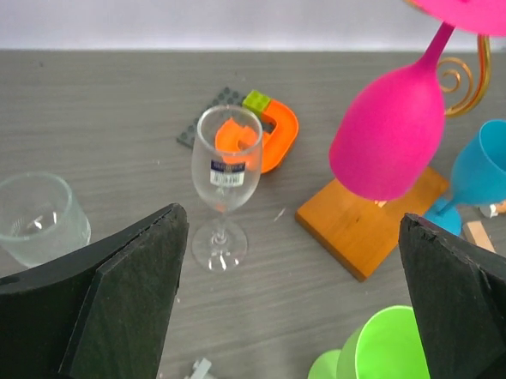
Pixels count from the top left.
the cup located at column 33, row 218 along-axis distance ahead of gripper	11 cm.
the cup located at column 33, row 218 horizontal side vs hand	Left.
